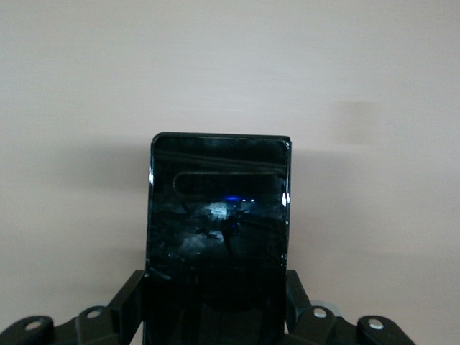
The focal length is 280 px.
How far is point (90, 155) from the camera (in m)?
0.191
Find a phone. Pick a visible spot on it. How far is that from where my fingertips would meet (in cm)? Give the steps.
Where the fingertips would meet: pixel (214, 280), depth: about 16.4 cm
Phone: pixel (218, 224), depth: about 13.2 cm
Ahead = object depth - fingertip depth = 13.2 - 16.4 = -3.2 cm
Right of the fingertips: about 0.4 cm
Down from the fingertips: about -3.9 cm
Total distance = sqrt(ahead^2 + right^2 + down^2) = sqrt((-3.2)^2 + 0.4^2 + (-3.9)^2) = 5.1 cm
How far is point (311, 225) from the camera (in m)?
0.203
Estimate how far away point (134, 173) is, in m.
0.194
